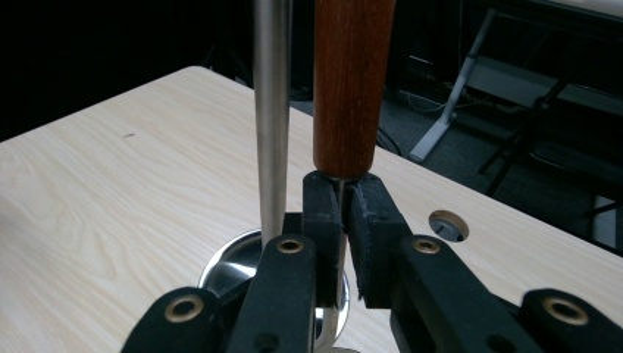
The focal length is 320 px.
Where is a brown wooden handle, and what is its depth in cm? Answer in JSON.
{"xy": [353, 21], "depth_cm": 7.4}
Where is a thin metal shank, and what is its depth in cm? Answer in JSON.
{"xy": [271, 62], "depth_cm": 14.8}
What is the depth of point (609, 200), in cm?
136.4
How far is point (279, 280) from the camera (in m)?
0.06
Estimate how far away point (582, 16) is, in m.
0.81
